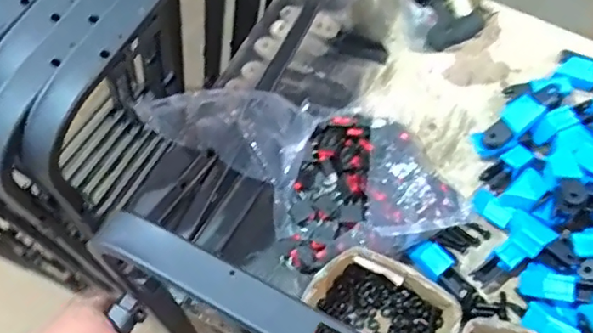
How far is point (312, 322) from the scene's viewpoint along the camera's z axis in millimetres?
341

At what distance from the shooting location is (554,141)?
72.2 centimetres

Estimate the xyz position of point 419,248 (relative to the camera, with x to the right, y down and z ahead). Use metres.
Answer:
(0.152, 0.102, 0.683)

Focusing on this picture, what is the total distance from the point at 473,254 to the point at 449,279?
49mm

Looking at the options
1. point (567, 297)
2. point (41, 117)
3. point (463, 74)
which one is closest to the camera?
point (41, 117)

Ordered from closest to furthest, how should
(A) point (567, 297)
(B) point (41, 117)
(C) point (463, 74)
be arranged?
(B) point (41, 117) < (A) point (567, 297) < (C) point (463, 74)

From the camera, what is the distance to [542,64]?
2.695 feet

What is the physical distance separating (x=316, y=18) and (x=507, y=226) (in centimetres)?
41.2

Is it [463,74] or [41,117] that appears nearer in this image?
[41,117]

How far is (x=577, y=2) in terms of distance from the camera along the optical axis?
6.686ft

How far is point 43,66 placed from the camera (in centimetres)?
45.5

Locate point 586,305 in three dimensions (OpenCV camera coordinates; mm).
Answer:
(329, 158, 625)

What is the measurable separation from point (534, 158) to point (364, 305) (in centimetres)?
29.1

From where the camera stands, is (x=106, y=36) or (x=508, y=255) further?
(x=508, y=255)

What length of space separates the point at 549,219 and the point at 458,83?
0.23m

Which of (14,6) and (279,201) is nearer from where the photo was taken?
(14,6)

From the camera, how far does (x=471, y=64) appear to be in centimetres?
82.9

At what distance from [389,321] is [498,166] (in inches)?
9.95

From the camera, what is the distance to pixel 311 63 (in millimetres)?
819

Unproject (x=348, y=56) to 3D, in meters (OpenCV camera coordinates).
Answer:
(0.077, -0.163, 0.815)

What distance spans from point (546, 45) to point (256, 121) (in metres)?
0.47

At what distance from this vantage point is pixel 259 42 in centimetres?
83.2

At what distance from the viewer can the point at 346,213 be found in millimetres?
701
